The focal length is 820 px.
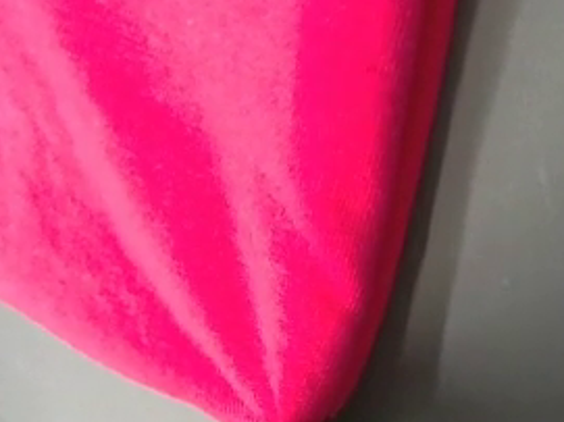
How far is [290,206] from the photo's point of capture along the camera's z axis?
0.120 meters

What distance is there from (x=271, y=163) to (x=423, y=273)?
2.7 cm

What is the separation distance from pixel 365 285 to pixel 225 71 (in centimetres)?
3.7

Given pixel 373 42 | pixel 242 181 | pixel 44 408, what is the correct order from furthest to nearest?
pixel 44 408 > pixel 242 181 > pixel 373 42

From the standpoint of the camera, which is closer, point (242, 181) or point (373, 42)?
point (373, 42)

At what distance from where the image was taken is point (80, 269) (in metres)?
0.164

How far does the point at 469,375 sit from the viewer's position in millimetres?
120

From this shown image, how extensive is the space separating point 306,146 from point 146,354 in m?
0.063

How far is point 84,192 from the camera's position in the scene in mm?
158

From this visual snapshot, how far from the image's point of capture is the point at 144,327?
15.5cm

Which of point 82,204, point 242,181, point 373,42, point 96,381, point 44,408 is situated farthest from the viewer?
point 44,408

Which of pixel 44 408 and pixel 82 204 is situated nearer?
pixel 82 204

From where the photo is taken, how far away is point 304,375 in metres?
0.128

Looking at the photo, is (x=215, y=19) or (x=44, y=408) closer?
(x=215, y=19)

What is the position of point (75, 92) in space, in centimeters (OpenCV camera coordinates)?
(-3.6, -2.0, 14.7)

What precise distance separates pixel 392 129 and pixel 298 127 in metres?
0.014

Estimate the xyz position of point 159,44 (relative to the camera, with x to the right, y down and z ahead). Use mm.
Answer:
(-19, -25, 131)

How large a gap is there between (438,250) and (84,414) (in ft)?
0.470

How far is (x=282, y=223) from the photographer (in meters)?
0.122

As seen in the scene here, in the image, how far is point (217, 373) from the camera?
0.145 m

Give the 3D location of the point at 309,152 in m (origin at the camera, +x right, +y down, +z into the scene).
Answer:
(0.004, -0.008, 0.115)

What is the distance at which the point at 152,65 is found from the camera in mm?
133
